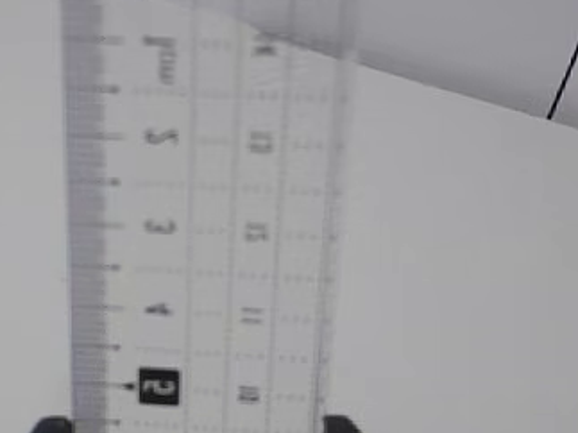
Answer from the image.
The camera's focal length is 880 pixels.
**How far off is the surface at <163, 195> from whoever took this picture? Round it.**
Around 10 cm.

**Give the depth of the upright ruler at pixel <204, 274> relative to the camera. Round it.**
Around 10 cm.

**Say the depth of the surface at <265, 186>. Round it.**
Around 10 cm.

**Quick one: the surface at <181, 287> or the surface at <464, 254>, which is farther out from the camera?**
The surface at <464, 254>.

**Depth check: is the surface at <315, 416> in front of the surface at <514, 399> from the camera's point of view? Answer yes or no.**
Yes.

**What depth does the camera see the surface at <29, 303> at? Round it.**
Around 46 cm.

